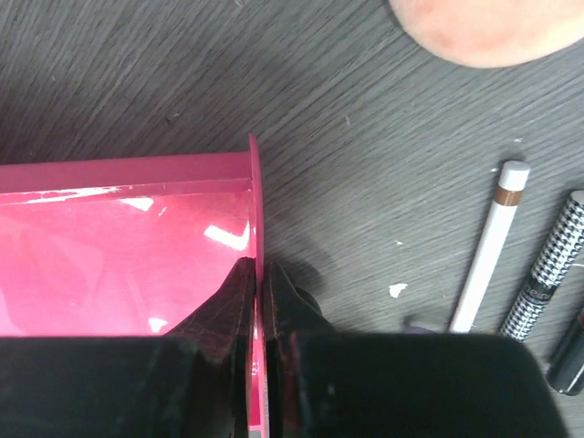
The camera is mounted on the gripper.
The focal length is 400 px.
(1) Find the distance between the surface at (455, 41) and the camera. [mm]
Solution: It's about 105 millimetres away.
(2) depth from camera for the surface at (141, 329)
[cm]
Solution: Roughly 20.7 centimetres from the viewpoint.
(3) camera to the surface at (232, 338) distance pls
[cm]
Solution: Close to 7.6 centimetres.
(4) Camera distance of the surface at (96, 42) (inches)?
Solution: About 5.6 inches.
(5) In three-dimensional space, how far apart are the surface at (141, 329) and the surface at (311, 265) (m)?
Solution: It's about 0.100 metres.
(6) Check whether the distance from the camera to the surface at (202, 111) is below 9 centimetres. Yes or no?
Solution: no
